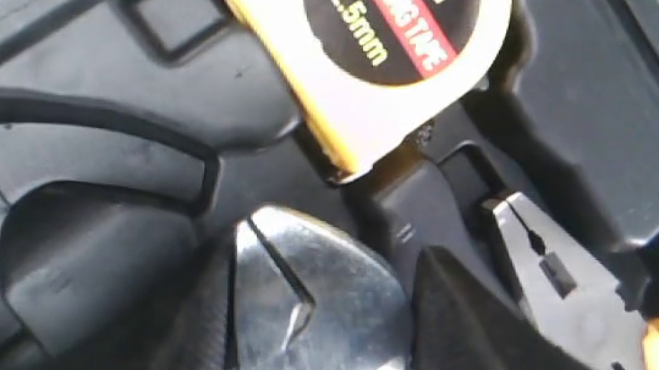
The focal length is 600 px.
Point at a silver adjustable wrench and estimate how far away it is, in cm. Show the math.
Position in the image: (323, 313)
Opposite edges: (235, 328), (408, 353)
Size in the image = sqrt((408 - 235)**2 + (353 - 328)**2) = 175 px
True size ~ 3.4 cm
Distance = focal length * true size / size in the image = 600 * 3.4 / 175 = 11.7 cm
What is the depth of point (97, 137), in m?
0.128
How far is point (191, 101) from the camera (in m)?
0.120
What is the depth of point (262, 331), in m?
0.112
